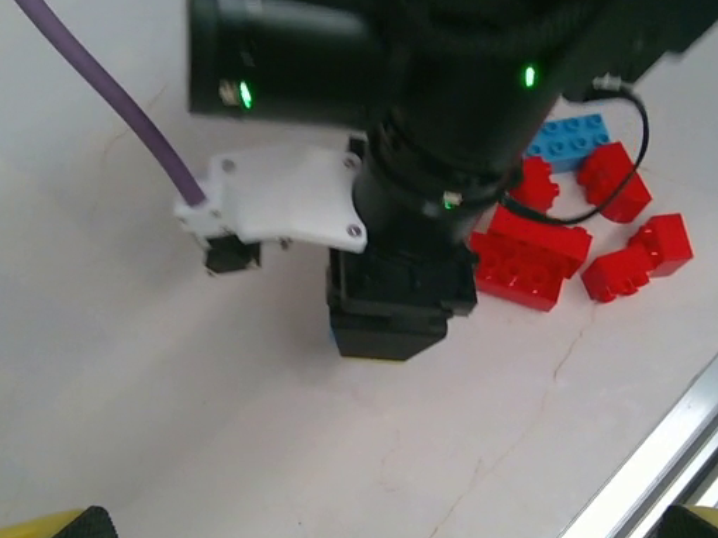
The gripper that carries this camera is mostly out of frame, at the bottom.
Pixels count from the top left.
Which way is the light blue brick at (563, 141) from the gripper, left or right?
Right.
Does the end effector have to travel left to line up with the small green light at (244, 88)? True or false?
True.
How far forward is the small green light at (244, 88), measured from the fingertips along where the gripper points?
9.6 centimetres.
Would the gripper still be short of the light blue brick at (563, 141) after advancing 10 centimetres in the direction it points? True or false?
True.
